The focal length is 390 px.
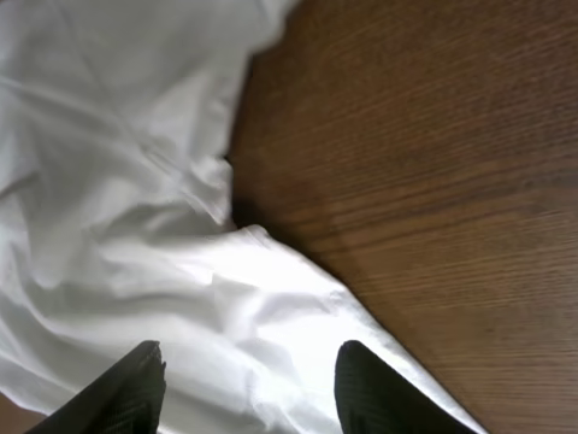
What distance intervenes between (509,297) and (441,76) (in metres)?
0.111

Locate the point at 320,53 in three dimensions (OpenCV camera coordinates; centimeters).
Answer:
(1.7, -8.8, 21.2)

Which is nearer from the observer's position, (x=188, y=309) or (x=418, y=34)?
(x=418, y=34)

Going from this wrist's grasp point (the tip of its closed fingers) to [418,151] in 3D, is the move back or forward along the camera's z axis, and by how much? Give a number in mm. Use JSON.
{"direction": "forward", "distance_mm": 108}

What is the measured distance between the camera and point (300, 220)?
0.778 ft

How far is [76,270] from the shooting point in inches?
12.48

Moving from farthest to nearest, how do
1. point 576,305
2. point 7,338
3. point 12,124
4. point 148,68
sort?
point 7,338 > point 12,124 > point 148,68 > point 576,305

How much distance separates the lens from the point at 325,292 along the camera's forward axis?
23.4cm

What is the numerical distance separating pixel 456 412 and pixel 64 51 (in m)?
0.360

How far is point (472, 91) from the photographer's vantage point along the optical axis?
0.188 metres

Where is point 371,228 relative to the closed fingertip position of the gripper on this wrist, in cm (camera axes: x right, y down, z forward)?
(5.4, -2.8, 12.6)

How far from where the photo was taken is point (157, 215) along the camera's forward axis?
274 mm

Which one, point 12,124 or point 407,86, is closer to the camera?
point 407,86

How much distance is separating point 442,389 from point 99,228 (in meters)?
0.261

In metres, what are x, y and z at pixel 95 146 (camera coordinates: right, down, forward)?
(-0.149, -0.054, 0.287)

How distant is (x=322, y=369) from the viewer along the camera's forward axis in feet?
0.815

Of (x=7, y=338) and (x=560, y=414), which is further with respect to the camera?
(x=7, y=338)

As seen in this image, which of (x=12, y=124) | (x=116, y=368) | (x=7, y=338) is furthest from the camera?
(x=7, y=338)

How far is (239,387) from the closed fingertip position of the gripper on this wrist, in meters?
0.209

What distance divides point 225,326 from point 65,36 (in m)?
0.250

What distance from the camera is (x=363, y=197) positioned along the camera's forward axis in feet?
0.717

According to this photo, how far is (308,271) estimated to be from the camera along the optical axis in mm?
233

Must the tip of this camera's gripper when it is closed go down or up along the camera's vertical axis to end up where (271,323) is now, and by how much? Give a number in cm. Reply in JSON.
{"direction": "down", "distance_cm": 3.5}

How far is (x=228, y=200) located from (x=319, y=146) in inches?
2.73

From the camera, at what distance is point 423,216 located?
0.208 metres

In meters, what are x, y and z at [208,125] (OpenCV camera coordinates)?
(-0.052, -0.058, 0.246)

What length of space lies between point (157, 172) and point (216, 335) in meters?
0.123
